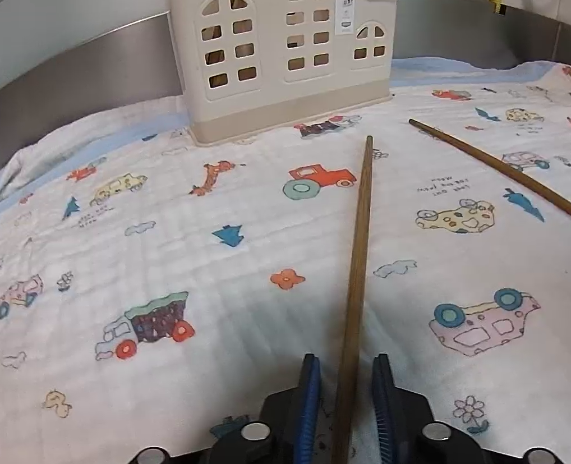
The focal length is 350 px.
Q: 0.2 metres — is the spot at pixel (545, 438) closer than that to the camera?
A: yep
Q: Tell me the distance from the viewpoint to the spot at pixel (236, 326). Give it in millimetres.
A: 143
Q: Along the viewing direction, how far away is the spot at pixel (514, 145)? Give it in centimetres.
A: 24
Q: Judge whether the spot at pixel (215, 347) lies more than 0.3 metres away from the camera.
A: nope
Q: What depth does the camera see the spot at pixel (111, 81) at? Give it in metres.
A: 0.31
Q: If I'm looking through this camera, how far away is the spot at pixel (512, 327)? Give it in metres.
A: 0.12
